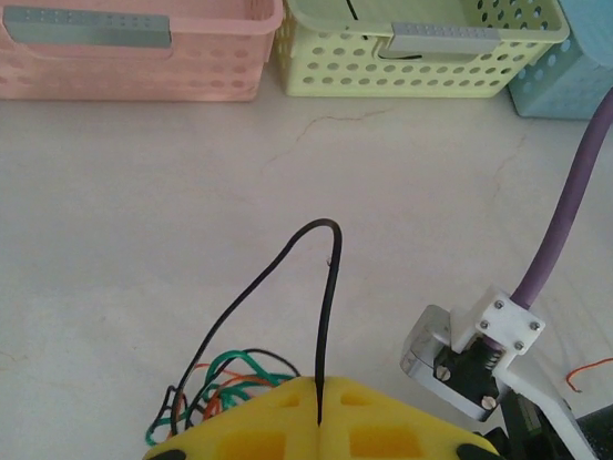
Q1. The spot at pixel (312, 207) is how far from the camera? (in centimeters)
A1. 30.9 cm

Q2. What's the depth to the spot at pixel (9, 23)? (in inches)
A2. 8.7 in

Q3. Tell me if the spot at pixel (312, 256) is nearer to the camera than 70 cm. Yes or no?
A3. yes

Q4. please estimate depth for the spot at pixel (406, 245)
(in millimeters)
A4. 313 mm

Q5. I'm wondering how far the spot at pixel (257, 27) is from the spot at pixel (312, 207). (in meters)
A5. 0.120 m

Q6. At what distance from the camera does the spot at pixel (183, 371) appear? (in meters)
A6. 0.251 m

